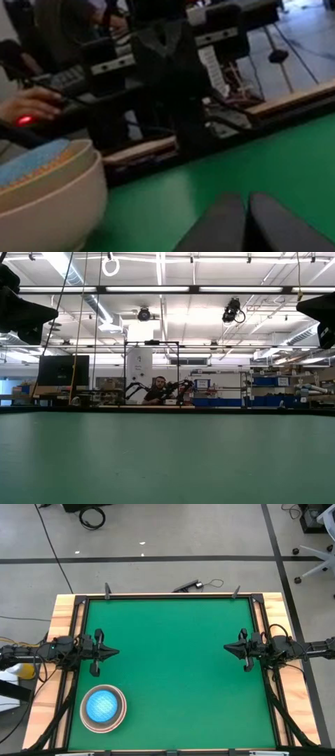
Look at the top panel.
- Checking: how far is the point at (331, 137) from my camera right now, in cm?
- It's roughly 65.3 cm from the lens.
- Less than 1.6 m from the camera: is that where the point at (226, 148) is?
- yes
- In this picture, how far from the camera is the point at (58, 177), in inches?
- Its depth is about 21.5 in.
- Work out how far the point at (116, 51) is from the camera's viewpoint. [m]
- Close to 0.605 m.
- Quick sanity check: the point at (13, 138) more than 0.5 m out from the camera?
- yes
